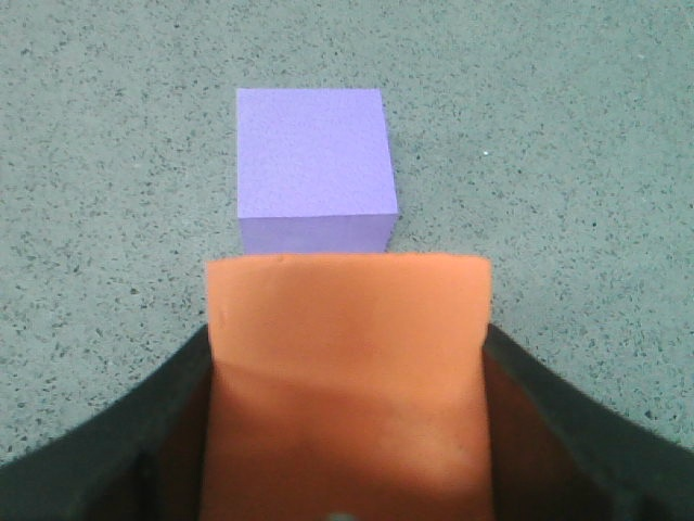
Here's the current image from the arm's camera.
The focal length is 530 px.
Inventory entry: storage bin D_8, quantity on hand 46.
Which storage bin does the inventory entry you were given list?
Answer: D_8
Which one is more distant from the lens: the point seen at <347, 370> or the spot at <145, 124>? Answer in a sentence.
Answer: My answer is the spot at <145, 124>.
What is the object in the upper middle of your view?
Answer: A purple cube
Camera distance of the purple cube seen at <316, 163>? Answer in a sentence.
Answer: It's about 20.7 centimetres away.
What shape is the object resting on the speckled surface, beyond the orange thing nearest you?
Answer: It is shaped like a cube.
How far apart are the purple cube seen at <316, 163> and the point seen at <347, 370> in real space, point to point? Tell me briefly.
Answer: Just about 12.2 centimetres.
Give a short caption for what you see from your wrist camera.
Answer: Purple cube on a speckled surface
